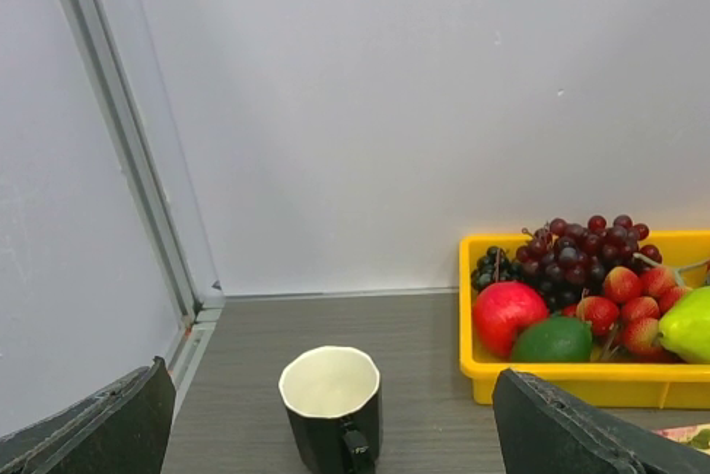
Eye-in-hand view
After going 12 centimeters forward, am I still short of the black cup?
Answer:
yes
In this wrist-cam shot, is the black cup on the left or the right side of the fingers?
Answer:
For alignment with the black cup, the direction of travel is left.
